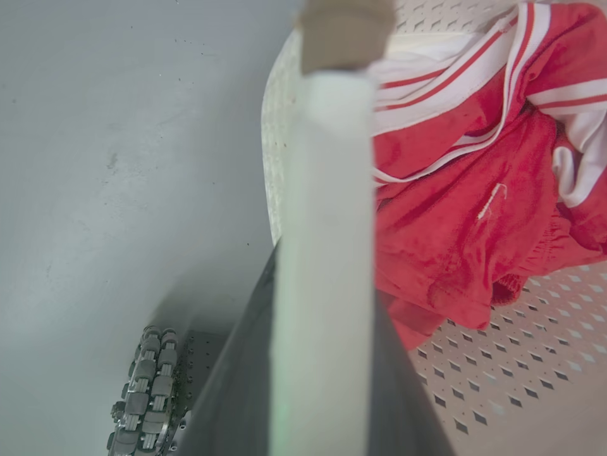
sensor-to-point at (x=474, y=180) distance (inches): 7.7
deeper of the point at (x=446, y=256) and the point at (x=434, y=69): point at (x=446, y=256)
line length the point at (x=453, y=239) to the point at (x=446, y=256) (inches): 0.5
